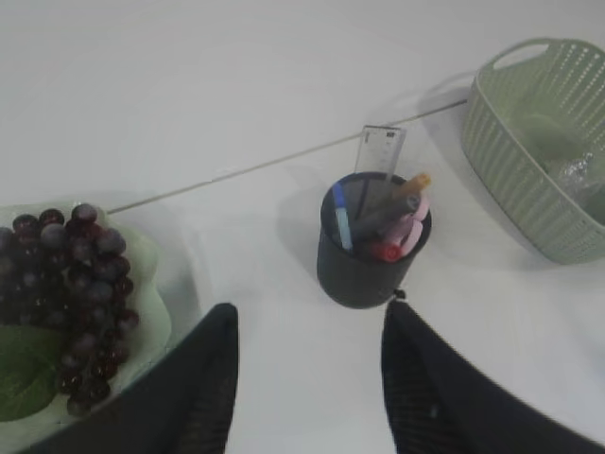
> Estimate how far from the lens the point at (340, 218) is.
0.326 metres or so.
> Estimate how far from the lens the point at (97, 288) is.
0.352 metres or so.
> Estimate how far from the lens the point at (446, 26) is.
0.622 metres or so.
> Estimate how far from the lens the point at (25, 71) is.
0.559 metres or so.
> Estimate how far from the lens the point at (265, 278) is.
0.430 metres or so.
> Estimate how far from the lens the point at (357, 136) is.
0.521 metres or so.
